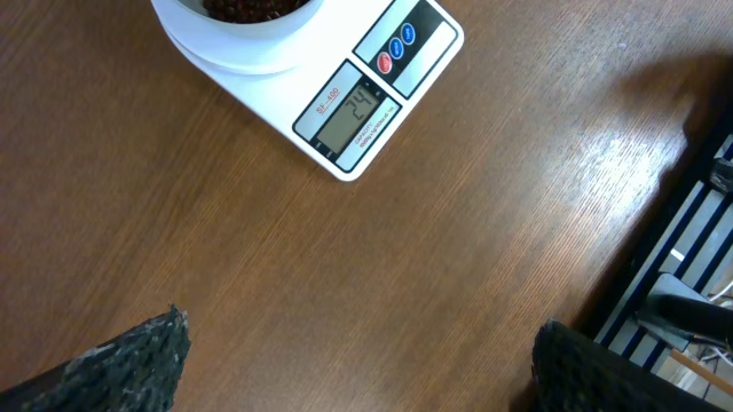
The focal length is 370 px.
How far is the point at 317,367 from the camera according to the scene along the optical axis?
297 mm

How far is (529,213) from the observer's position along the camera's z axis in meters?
0.309

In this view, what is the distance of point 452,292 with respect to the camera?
304 millimetres

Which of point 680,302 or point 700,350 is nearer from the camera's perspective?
point 680,302

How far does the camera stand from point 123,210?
289 millimetres

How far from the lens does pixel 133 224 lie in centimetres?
28.9

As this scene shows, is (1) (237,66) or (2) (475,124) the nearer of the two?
(1) (237,66)

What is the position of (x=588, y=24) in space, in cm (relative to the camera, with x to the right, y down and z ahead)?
(18.7, -15.5, 31.2)

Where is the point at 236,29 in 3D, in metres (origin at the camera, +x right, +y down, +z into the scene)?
(-0.082, -0.111, 0.231)

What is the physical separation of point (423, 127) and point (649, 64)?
20.5 centimetres

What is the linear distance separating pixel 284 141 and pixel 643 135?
0.302 meters

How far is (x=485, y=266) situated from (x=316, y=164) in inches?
6.33

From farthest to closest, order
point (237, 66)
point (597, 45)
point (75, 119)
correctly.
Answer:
1. point (597, 45)
2. point (75, 119)
3. point (237, 66)

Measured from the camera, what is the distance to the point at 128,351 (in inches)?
2.86

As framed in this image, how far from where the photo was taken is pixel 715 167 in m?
0.298

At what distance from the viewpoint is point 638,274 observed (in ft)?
0.972

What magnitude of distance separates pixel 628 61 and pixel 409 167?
21.0 centimetres

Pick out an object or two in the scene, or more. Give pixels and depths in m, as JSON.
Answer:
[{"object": "scale", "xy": [367, 103], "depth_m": 0.283}]
